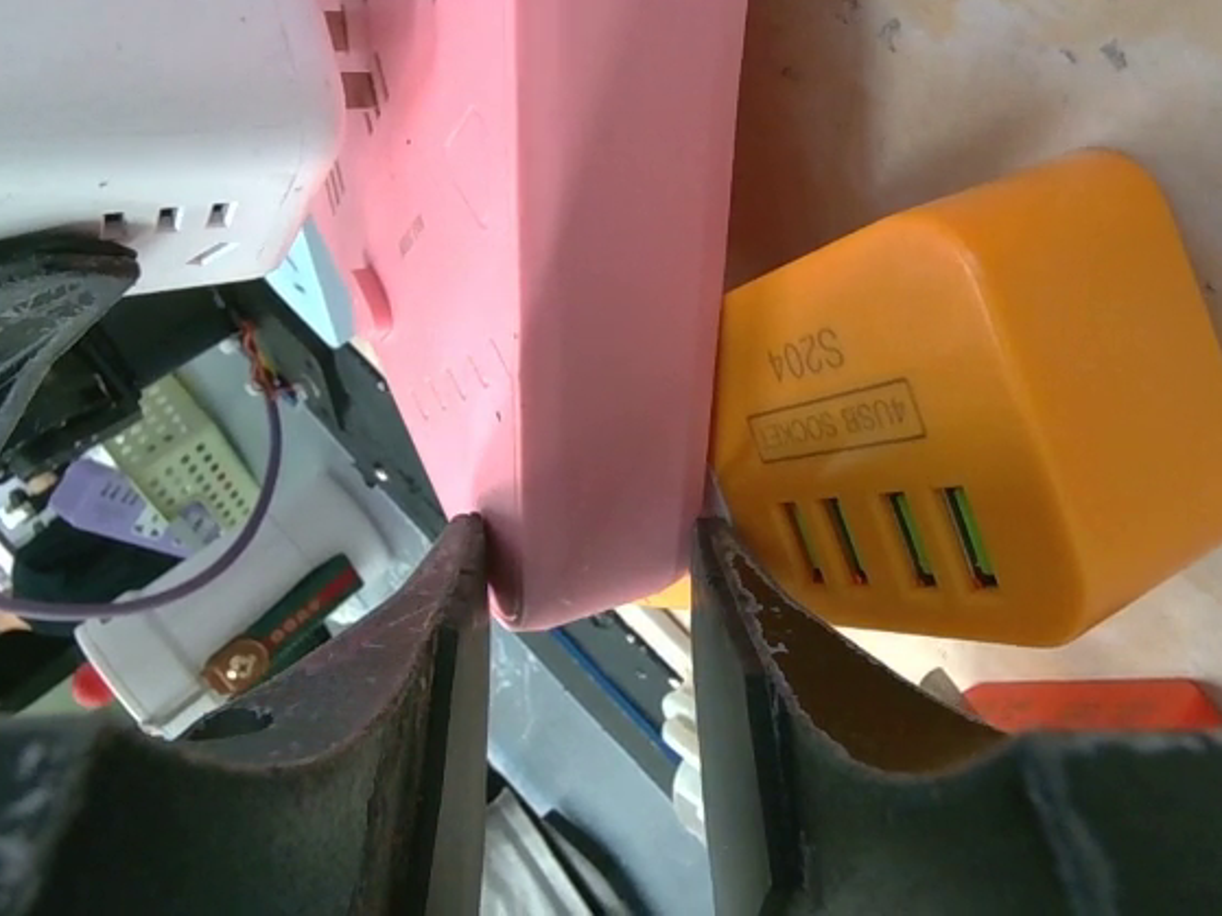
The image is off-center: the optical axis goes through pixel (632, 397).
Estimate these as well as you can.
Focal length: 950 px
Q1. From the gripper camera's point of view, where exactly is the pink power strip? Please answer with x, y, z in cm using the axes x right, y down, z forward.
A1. (-1.0, -4.1, 9.8)

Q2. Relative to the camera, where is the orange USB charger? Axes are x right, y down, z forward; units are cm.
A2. (3.6, 0.5, 9.8)

